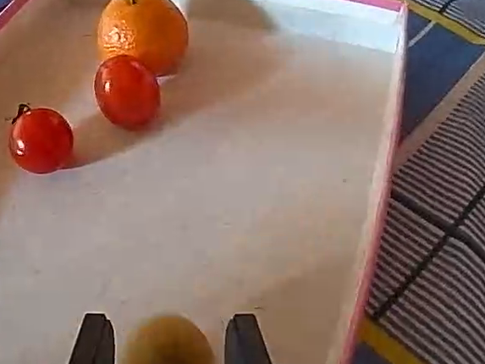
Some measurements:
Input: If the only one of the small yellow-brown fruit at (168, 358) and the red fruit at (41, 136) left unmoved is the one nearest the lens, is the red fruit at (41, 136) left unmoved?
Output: no
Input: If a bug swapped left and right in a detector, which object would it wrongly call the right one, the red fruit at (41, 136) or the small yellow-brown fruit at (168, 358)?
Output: the red fruit
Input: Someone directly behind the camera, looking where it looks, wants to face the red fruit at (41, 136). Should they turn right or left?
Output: left
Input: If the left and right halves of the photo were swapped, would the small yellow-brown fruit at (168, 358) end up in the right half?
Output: yes
